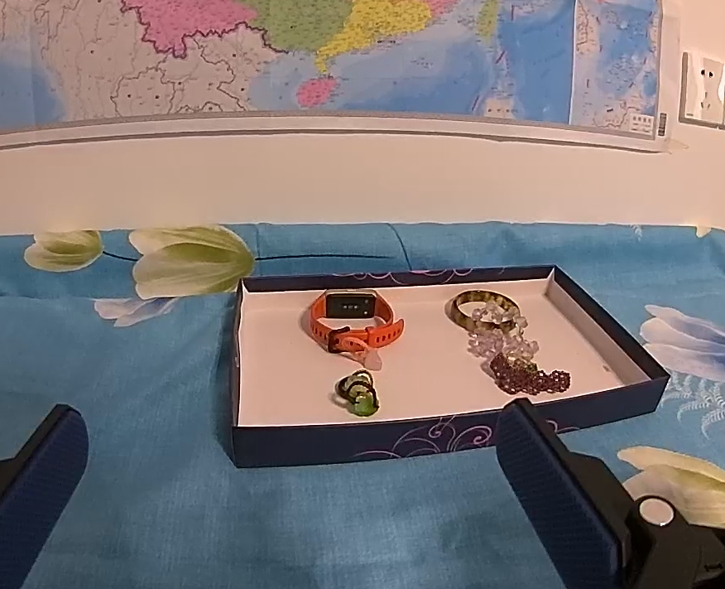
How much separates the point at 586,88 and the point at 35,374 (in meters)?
0.592

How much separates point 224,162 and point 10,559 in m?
0.444

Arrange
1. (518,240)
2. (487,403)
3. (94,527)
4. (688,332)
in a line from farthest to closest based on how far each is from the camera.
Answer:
(518,240) → (688,332) → (487,403) → (94,527)

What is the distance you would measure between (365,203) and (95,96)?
289 mm

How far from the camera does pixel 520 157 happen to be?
514 millimetres

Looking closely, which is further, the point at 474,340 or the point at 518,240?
the point at 518,240

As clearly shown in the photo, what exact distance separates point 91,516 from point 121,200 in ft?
1.105

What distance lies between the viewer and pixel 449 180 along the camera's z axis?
511 mm

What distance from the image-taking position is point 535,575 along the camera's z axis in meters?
0.214

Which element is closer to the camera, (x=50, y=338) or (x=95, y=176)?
(x=50, y=338)

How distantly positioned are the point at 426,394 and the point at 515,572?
0.146 metres

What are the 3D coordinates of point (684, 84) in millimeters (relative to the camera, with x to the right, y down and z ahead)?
(414, -247, 503)

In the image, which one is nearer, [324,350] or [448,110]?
[324,350]

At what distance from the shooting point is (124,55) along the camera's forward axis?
0.401 m

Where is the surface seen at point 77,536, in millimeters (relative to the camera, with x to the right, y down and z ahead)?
(-137, 125, 205)

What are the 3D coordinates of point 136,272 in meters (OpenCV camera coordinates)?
(-0.222, -0.020, 0.467)

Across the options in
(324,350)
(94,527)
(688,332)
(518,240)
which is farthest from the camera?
(518,240)

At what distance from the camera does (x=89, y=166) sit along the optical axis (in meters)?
0.441

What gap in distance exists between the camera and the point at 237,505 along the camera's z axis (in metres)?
0.245

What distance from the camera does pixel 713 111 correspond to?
523 mm

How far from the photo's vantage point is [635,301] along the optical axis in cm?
47.5

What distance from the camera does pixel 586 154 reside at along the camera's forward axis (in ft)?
1.721

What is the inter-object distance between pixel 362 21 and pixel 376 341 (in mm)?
291
